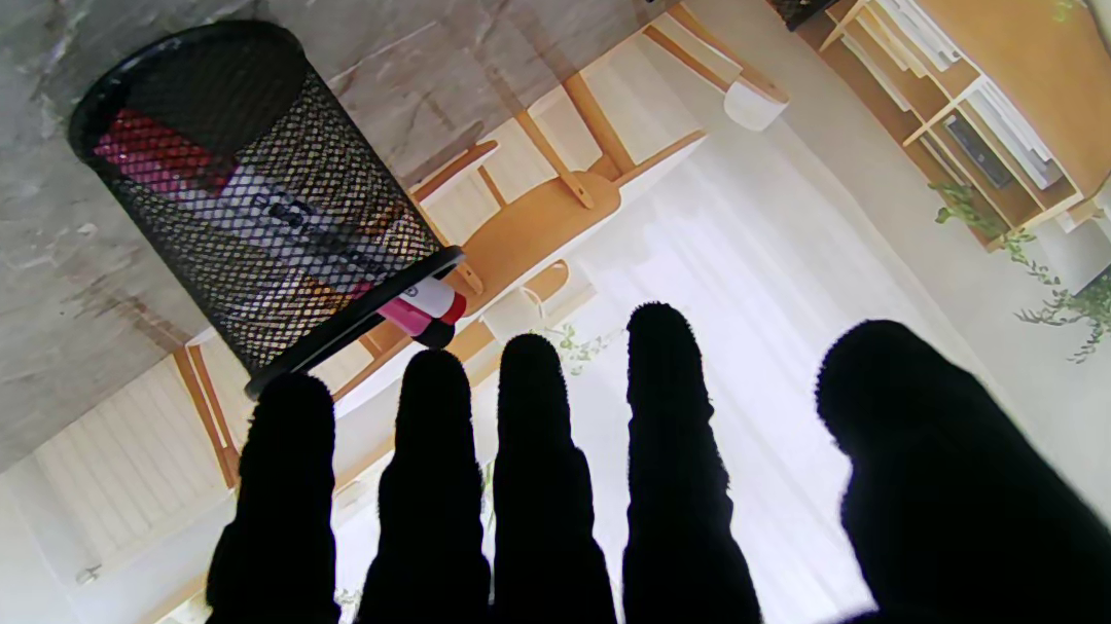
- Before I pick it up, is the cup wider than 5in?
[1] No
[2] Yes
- 1
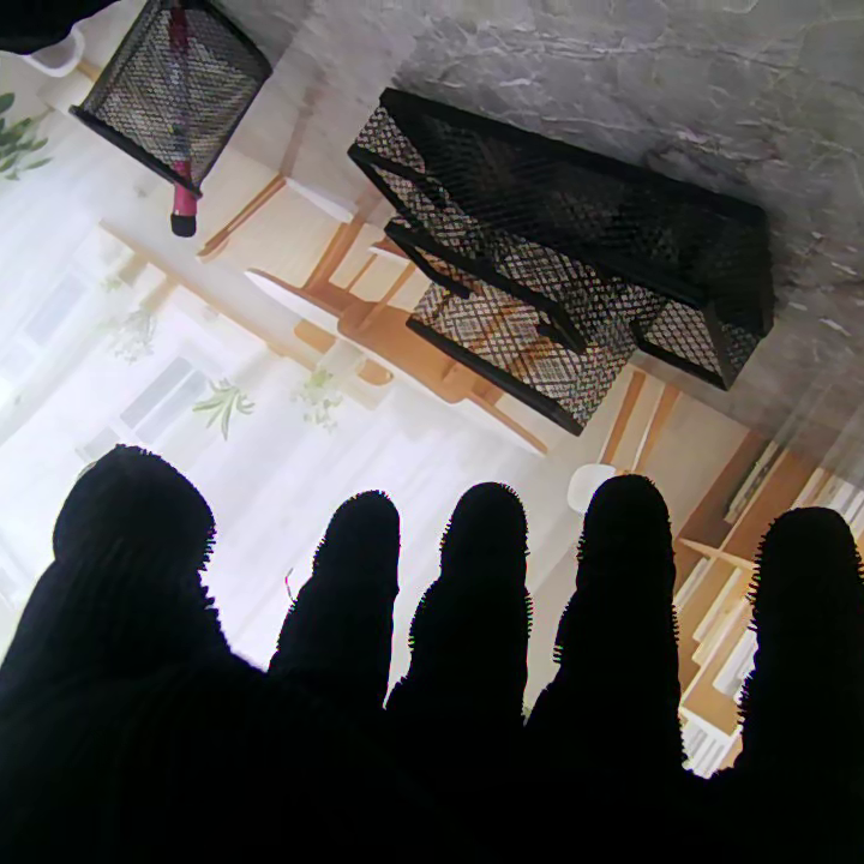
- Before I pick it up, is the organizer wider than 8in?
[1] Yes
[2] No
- 2
